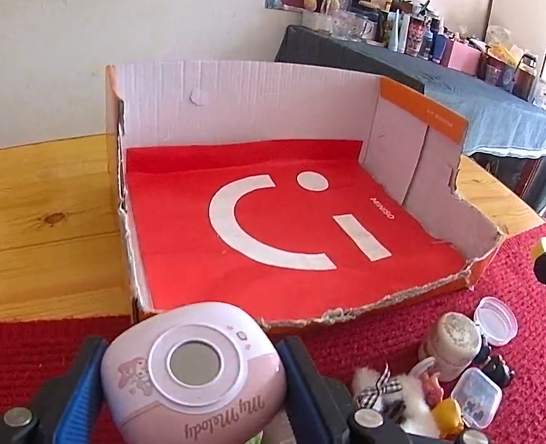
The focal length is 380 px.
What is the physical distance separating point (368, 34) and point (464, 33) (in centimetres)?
73.4

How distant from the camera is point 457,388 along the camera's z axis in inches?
7.92

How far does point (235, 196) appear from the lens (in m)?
0.337

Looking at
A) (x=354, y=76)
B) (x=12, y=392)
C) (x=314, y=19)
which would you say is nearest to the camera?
(x=12, y=392)

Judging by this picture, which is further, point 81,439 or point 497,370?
point 497,370

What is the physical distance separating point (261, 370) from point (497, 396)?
189mm

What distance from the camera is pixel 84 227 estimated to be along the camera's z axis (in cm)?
27.7

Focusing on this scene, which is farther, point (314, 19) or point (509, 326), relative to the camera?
point (314, 19)

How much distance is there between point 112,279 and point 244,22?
1230 millimetres

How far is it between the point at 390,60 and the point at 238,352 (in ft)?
3.631

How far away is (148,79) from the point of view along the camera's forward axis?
0.977 ft

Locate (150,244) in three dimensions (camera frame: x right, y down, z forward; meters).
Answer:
(-0.089, 0.016, 0.266)

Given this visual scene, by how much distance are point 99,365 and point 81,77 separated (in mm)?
1242

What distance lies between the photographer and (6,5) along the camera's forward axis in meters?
0.807

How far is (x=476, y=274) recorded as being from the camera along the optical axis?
0.270 metres

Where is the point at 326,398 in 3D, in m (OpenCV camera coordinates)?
(0.015, 0.042, 0.085)

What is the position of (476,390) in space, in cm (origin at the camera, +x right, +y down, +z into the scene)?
(13.4, 9.9, 19.9)

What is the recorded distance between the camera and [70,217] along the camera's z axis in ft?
0.934

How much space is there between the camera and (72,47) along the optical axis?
3.275 feet

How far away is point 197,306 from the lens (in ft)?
0.355

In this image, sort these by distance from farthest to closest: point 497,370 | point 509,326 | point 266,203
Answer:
point 266,203, point 509,326, point 497,370

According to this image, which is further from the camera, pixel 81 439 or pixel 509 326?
pixel 509 326

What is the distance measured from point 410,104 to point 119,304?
0.317 metres
